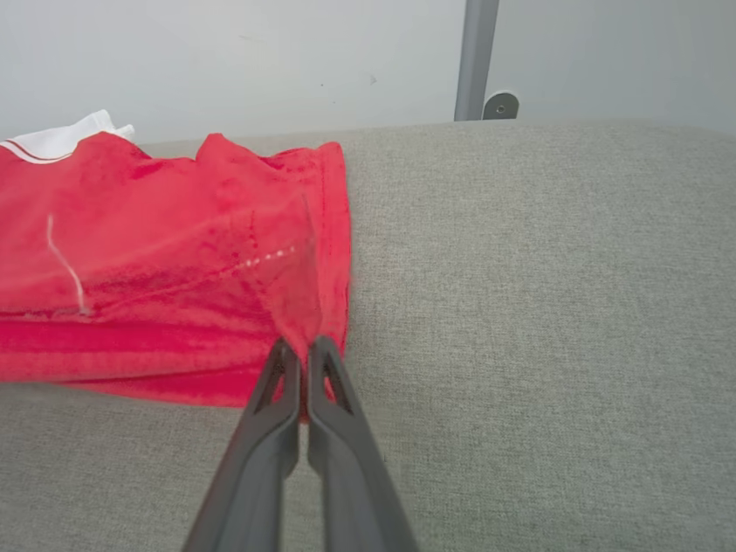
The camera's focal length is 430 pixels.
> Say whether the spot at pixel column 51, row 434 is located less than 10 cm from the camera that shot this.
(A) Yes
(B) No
B
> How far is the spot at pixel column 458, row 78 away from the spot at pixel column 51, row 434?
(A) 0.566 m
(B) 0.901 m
A
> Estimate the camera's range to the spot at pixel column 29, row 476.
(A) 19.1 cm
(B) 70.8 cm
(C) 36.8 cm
A
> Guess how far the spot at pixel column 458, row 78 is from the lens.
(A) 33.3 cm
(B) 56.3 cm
B
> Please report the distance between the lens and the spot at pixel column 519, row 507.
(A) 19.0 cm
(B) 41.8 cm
A
